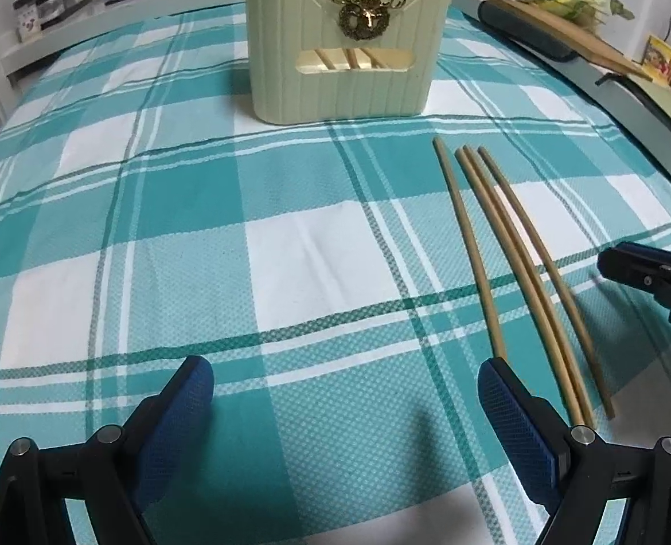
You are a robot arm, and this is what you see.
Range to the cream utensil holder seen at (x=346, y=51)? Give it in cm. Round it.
23 cm
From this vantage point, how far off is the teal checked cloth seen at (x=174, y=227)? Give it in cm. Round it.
20 cm
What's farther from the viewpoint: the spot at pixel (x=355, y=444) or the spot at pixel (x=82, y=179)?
the spot at pixel (x=82, y=179)
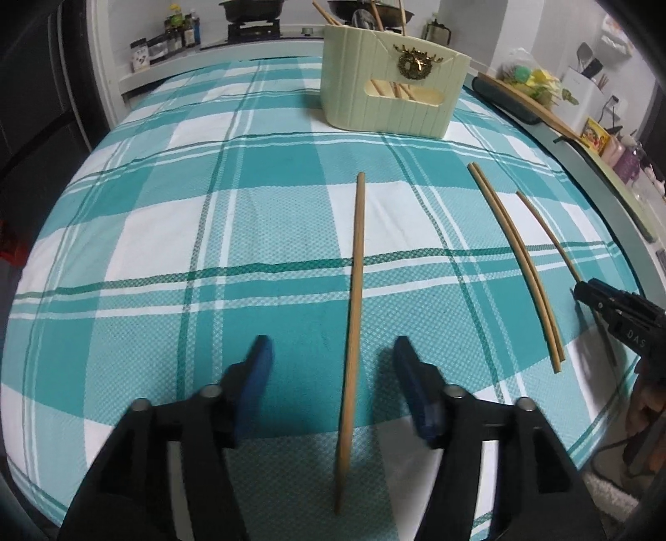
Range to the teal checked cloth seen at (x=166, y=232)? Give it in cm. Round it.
16 cm
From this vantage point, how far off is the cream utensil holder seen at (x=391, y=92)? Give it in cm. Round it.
22 cm
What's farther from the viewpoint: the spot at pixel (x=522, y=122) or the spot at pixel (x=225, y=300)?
the spot at pixel (x=522, y=122)
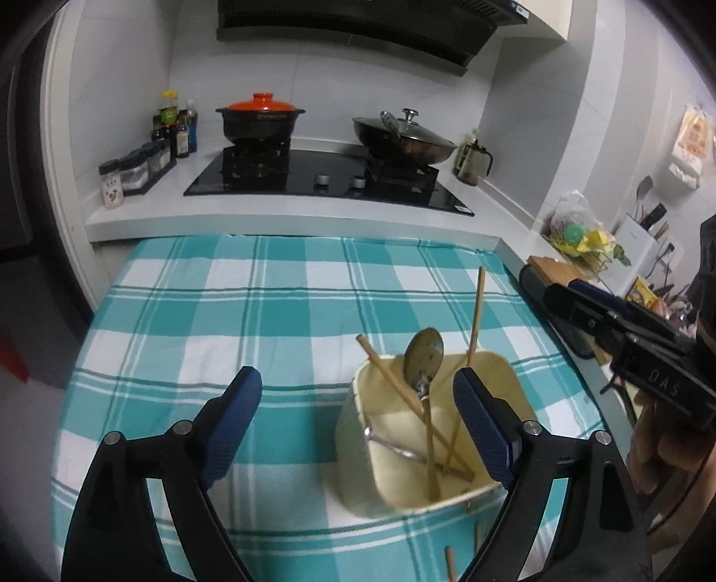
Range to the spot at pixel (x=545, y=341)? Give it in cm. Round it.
47 cm
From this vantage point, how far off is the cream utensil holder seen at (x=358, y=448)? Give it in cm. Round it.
18 cm
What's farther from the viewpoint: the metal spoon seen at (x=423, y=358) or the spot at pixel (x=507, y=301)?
the spot at pixel (x=507, y=301)
